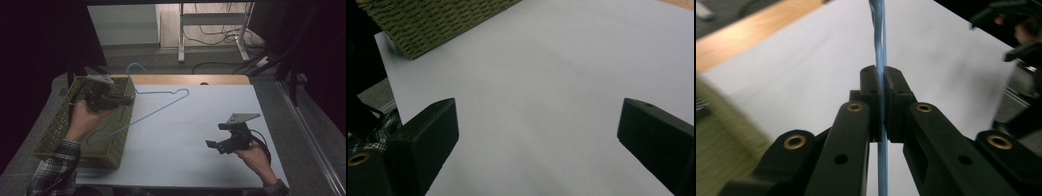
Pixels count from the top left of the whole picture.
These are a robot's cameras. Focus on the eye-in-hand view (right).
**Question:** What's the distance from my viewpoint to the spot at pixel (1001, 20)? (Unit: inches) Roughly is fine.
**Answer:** Around 13 in.

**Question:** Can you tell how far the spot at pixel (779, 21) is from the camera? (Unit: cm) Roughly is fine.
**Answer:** Around 44 cm.

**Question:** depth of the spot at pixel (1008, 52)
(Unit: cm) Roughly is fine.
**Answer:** Around 27 cm.

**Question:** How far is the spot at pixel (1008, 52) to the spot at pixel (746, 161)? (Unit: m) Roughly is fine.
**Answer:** Around 0.44 m.

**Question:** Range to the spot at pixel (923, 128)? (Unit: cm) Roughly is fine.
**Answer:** Around 7 cm.

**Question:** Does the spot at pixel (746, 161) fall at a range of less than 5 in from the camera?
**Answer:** No.

